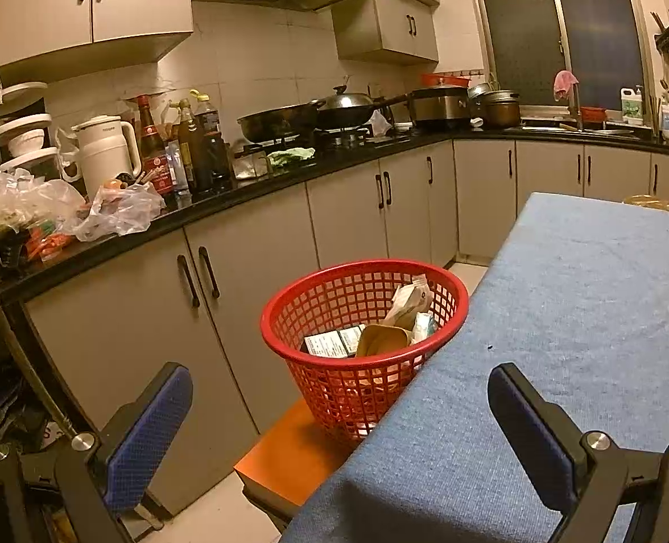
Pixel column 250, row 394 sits 93.5 cm from the camera.
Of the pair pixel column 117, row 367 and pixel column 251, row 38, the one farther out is pixel column 251, row 38.
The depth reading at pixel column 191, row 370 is 77.5 cm.
